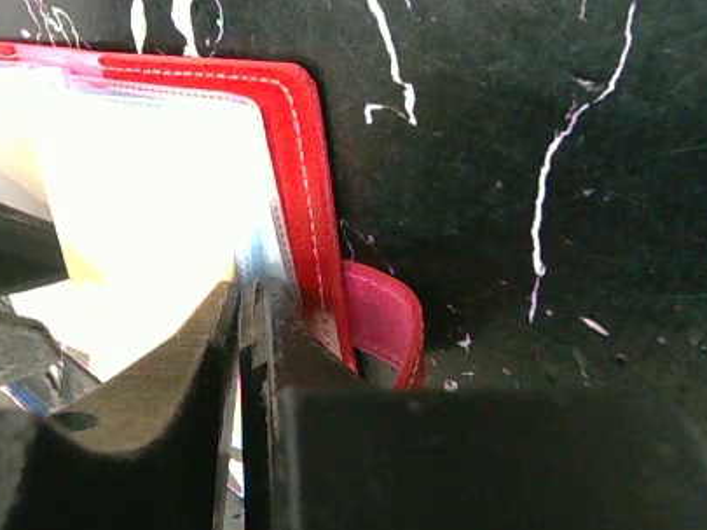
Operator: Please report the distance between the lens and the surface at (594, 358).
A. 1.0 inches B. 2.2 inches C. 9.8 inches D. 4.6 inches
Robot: D
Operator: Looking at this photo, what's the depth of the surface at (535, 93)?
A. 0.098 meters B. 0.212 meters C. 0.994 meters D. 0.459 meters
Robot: A
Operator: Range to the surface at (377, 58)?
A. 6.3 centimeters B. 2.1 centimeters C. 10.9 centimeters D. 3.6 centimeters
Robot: C
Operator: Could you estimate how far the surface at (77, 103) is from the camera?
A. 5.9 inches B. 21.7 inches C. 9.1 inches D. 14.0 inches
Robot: A
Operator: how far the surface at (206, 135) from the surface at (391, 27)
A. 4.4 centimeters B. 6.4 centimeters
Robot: A
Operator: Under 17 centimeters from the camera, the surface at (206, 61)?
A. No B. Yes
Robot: B
